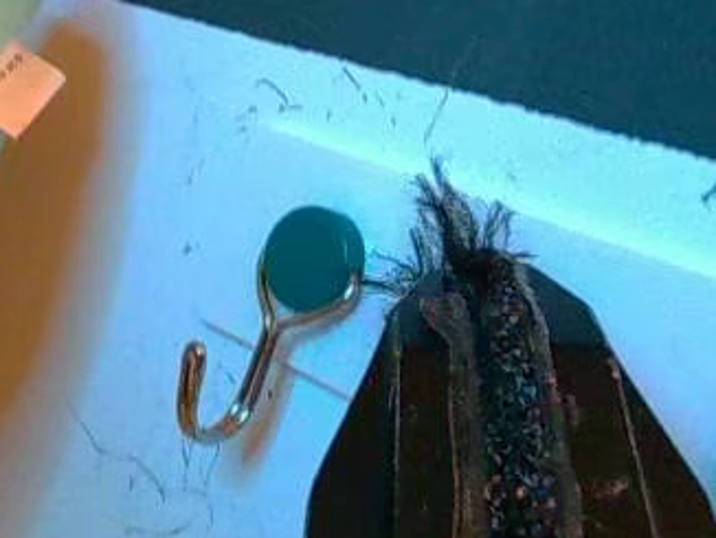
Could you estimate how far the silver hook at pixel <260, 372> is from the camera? Somewhere near 15.8 cm.
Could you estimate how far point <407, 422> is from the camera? Somewhere near 8.0 cm.
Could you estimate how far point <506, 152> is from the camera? Somewhere near 14.2 cm.
